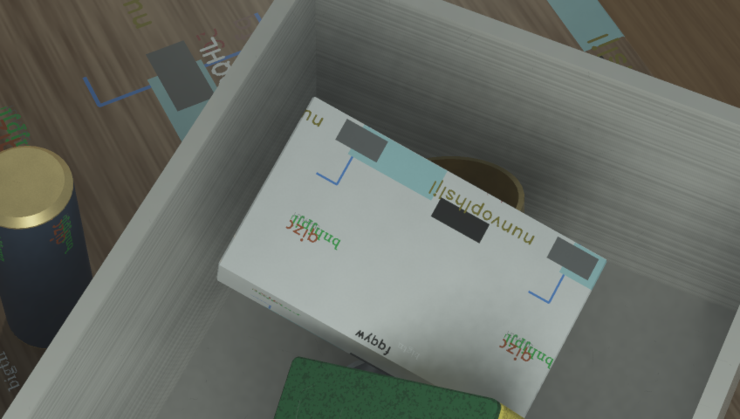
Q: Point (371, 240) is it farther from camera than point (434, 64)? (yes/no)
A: No.
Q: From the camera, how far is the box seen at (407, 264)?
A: Approx. 91.0 cm.
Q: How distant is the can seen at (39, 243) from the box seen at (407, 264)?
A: Approx. 21.0 cm.
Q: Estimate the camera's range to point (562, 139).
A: Approx. 104.9 cm.
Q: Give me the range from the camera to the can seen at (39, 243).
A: Approx. 99.3 cm.
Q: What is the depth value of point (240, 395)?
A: Approx. 106.9 cm.
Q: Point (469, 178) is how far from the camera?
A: Approx. 105.2 cm.
